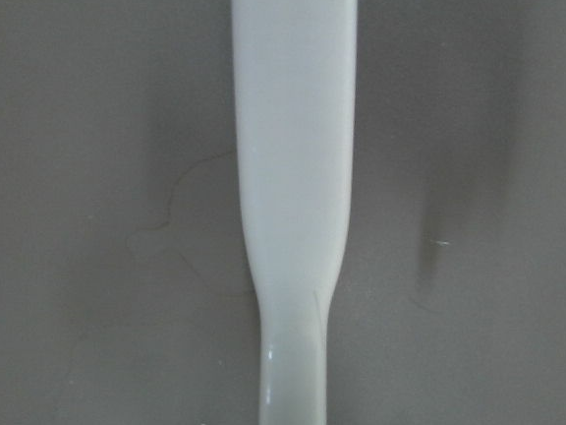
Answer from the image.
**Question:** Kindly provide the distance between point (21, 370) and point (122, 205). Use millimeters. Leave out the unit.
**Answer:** 107

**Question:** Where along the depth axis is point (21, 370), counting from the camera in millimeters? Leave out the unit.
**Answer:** 237

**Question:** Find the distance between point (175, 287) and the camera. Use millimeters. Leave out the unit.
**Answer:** 222

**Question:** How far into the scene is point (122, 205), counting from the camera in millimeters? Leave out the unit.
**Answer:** 214

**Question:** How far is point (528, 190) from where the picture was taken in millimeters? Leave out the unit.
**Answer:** 199

